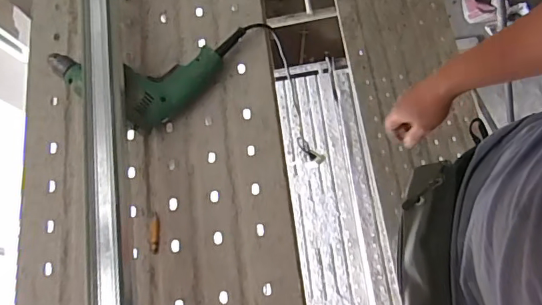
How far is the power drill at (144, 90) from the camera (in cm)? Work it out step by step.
Edge pixels: (48, 60), (246, 32)
Real size ≈ 31.7 cm
Size in pixels = sqrt((246 - 48)^2 + (60 - 32)^2) = 200 px
Focal length ≈ 470 px
Depth = focal length * real size / size in pixels = 470 * 31.7 / 200 = 74.5 cm
